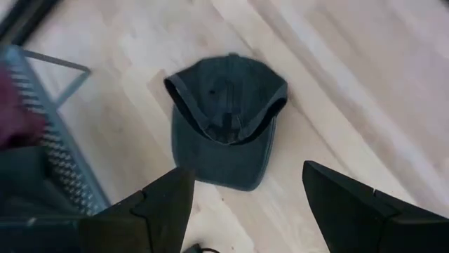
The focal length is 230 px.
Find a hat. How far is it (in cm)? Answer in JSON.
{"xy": [228, 91], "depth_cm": 36.6}
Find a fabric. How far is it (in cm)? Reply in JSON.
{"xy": [22, 124], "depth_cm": 29.1}
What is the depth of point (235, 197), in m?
0.39
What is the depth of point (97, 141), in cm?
47.5
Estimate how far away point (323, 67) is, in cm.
34.6
